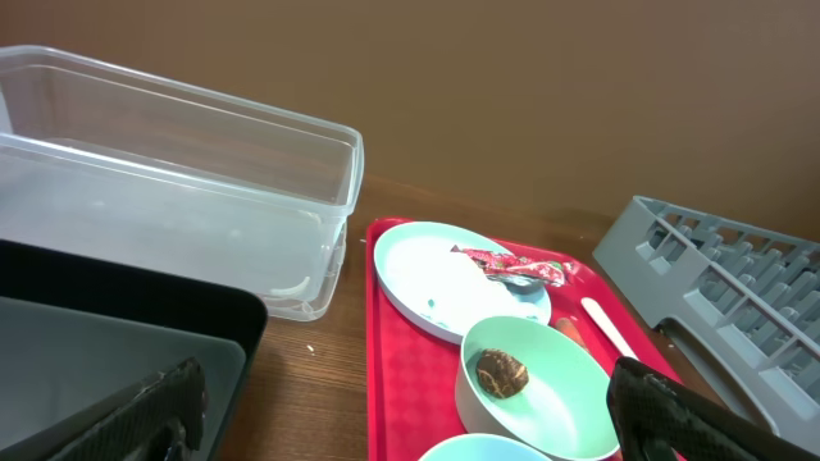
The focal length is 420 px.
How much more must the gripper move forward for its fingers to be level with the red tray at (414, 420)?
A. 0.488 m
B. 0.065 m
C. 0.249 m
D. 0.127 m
D.

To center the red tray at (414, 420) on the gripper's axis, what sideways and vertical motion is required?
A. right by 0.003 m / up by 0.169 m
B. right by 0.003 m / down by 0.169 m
B.

